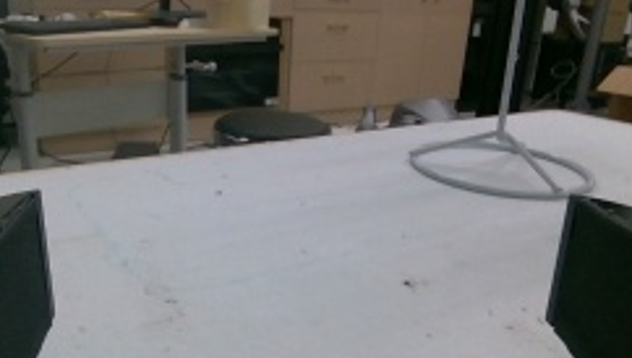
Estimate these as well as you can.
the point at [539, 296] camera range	28 centimetres
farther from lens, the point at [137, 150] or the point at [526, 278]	the point at [137, 150]
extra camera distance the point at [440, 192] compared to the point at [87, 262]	14 centimetres
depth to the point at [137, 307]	24 centimetres
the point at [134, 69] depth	248 centimetres
